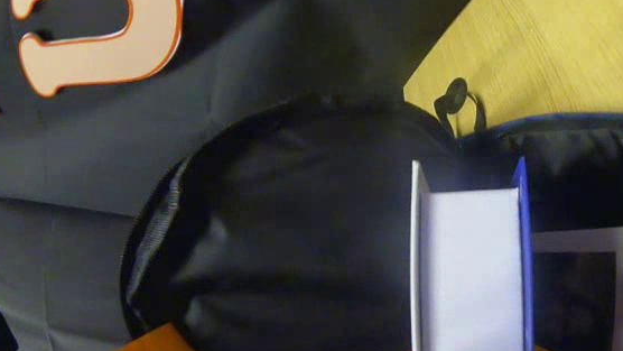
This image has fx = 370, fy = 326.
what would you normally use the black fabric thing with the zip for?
it looks like a bag or case, so it's for carrying and storing things.
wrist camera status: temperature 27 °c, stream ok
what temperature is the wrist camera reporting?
it's reporting 27 °c.
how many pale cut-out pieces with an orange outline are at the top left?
there's one.
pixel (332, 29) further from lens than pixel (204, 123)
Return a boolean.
False
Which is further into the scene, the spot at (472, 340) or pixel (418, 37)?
Pixel (418, 37)
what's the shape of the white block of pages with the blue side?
a long rectangle
